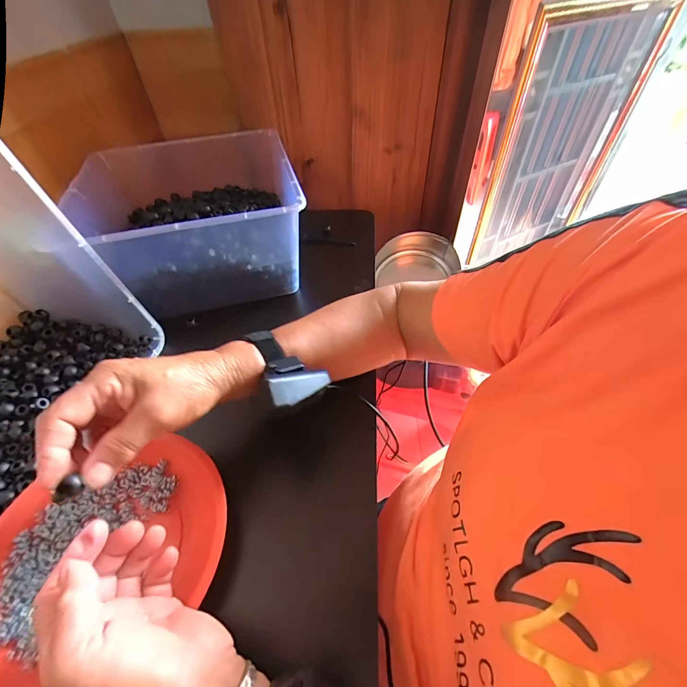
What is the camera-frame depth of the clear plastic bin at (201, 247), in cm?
53.8
